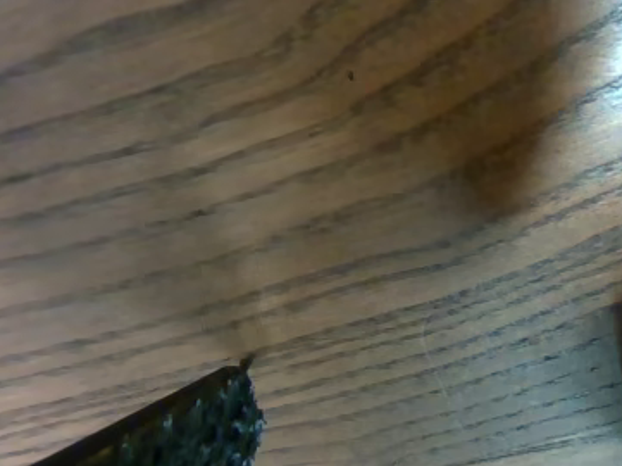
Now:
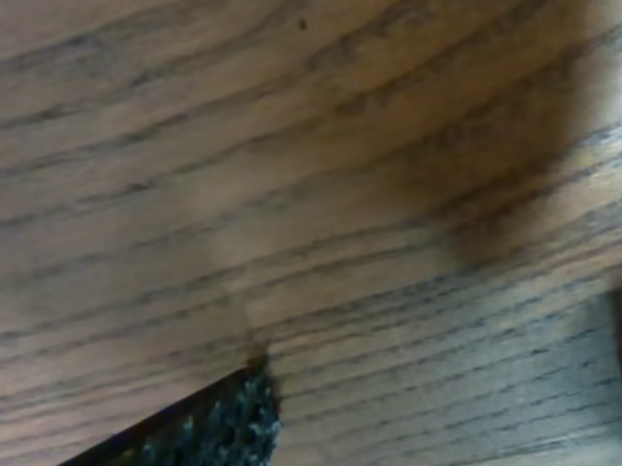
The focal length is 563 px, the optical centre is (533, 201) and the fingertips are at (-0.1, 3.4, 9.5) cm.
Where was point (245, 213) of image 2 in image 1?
[292, 235]
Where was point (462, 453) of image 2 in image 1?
[480, 450]
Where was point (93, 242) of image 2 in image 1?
[158, 261]
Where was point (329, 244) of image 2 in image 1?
[367, 262]
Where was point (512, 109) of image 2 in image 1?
[529, 146]
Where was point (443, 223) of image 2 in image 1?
[469, 244]
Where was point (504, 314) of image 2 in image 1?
[520, 324]
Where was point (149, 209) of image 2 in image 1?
[208, 232]
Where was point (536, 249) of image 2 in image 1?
[548, 267]
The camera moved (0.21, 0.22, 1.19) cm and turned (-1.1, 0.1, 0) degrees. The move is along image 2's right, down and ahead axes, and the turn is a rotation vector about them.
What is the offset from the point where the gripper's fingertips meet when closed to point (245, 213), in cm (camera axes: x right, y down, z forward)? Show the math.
In image 1: (292, 235)
Lens distortion: small
Without the rotation = (292, 235) rotated by (1.1, -0.1, 0) degrees = (291, 224)
Parallax in x = 291 - 245 = 46 px
Pixels from centre = 291 - 533 = -242 px
Depth = (focal length * move right - pixels from centre * move ahead) / parallax = (563 * 0.21 - (-242) * 1.19) / 46 = (118.23 - (-287.98)) / 46 = 406.21 / 46 = 8.8 cm
Right of the camera = (x - centre x) * depth / focal length = (245 - 533) * 8.8 / 563 = -4.5 cm
Down from the camera = (y - centre y) * depth / focal length = (213 - 201) * 8.8 / 563 = 0.2 cm
Offset = (right, down, depth) - fingertips = (-4.5, 0.2, 8.8) - (-0.1, 3.4, 9.5) = (-4.4, -3.2, -0.7) cm
Between the fingers? no
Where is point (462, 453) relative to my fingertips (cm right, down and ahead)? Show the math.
In image 1: (480, 450)
Lens distortion: small
Without the rotation = (480, 450) rotated by (1.1, -0.1, 0) degrees = (479, 437)
Parallax in x = 479 - 462 = 17 px
Pixels from centre = 479 - 533 = -54 px
Depth = (focal length * move right - pixels from centre * move ahead) / parallax = (563 * 0.21 - (-54) * 1.19) / 17 = (118.23 - (-64.26)) / 17 = 182.49 / 17 = 10.7 cm
Right of the camera = (x - centre x) * depth / focal length = (462 - 533) * 10.7 / 563 = -1.3 cm
Down from the camera = (y - centre y) * depth / focal length = (453 - 201) * 10.7 / 563 = 4.8 cm
Offset = (right, down, depth) - fingertips = (-1.3, 4.8, 10.7) - (-0.1, 3.4, 9.5) = (-1.2, 1.4, 1.2) cm
Between the fingers? no
